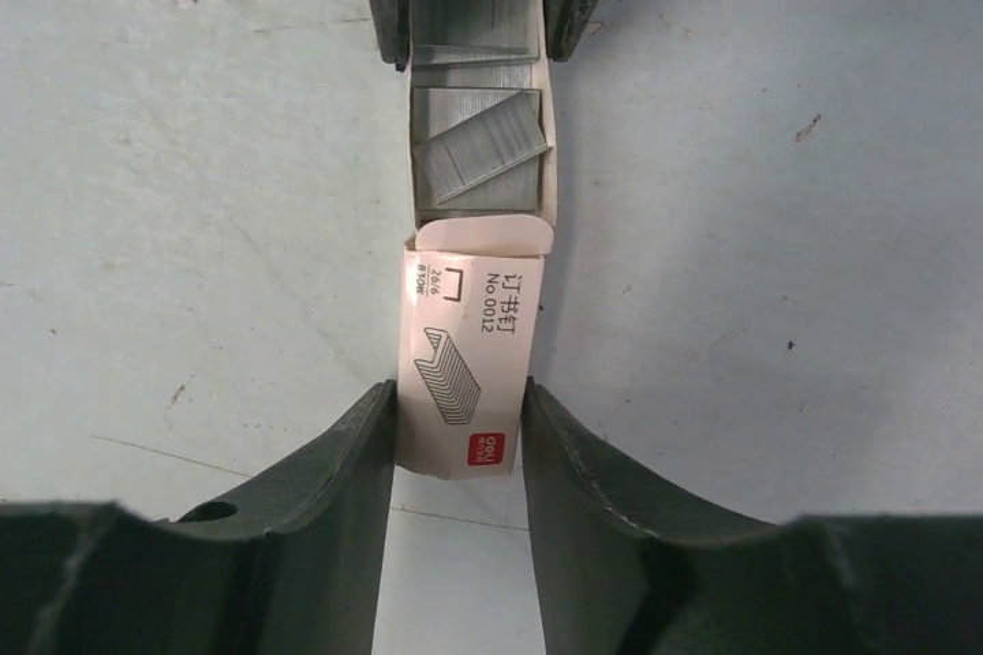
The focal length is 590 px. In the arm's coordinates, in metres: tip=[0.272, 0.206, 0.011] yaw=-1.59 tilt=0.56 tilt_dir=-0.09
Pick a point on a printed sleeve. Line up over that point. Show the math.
Printed sleeve: at (470, 362)
Spot straight below the gripper: (457, 394)
Offset right in the picture ≈ 0.002 m
Offset up in the picture ≈ 0.016 m
Picture right, in the arm's axes = (cos(yaw), sin(yaw)) = (cos(-1.59), sin(-1.59)) = (-0.019, -1.000)
Picture up, in the arm's axes = (-sin(yaw), cos(yaw)) = (1.000, -0.019)
Move = offset right × picture right + offset up × picture up = 0.002 × (-0.019, -1.000) + 0.016 × (1.000, -0.019) = (0.016, -0.002) m
Target = tip + move = (0.272, 0.206) + (0.016, -0.002) = (0.288, 0.204) m
Distance to move = √(0.016² + (-0.002)²) = 0.016 m
Lined up already (within 0.02 m)? 0.016 < 0.02, so yes
